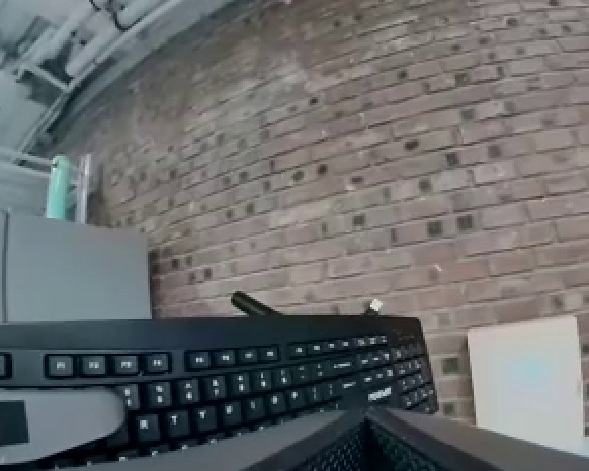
Query: What depth would a depth sensor at the camera report for the point at (217, 27)?
Result: The camera is 1263 mm from the point at (217, 27).
Query: Estimate the distance between the camera and the point at (142, 140).
Result: That's 1362 mm.
Query: What's the depth of the point at (383, 178) in this frame?
Result: 805 mm, roughly.
Query: Which would the camera see as farther away: the point at (547, 197) or the point at (345, 449)?
Result: The point at (547, 197) lies farther out.
Query: Kindly provide the distance between the point at (383, 178) and the point at (345, 449).
Result: About 787 mm.
Query: In this picture, how far from the camera is the point at (205, 122)?
Result: 1171 mm, roughly.
